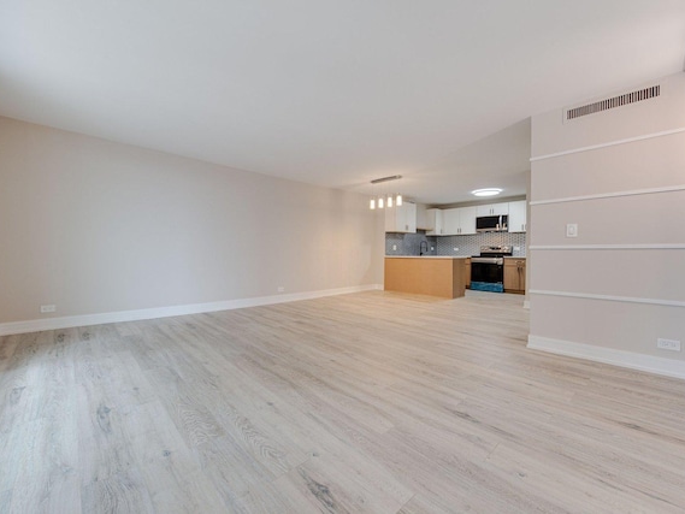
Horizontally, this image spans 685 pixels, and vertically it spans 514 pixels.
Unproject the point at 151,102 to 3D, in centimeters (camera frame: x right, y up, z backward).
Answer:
(-199, 159, -299)

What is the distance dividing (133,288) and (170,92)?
289 cm

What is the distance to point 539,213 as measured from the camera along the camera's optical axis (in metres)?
3.26

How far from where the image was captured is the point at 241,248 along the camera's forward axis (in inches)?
213

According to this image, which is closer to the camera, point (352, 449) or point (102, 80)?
point (352, 449)

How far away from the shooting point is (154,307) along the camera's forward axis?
4.42 m

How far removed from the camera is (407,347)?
3203mm

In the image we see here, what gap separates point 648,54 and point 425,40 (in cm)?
173

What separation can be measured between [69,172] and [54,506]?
4.16m

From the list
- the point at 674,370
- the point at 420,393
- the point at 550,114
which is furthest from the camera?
the point at 550,114

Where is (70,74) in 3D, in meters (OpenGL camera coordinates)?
(-2.38, 1.59, -2.49)

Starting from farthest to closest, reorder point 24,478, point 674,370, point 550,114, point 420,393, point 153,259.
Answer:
1. point 153,259
2. point 550,114
3. point 674,370
4. point 420,393
5. point 24,478

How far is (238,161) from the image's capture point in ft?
16.3

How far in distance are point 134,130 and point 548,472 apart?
16.5 feet

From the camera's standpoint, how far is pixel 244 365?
261 cm

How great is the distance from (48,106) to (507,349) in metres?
5.56

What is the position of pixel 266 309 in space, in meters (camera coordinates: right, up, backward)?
(-1.36, -0.94, -5.20)

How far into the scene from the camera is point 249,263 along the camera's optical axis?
218 inches

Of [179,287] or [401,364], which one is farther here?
[179,287]

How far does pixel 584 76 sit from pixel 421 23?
64.4 inches

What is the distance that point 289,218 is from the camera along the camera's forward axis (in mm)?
6170

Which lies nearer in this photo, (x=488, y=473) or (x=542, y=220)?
(x=488, y=473)

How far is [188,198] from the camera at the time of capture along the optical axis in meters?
4.75
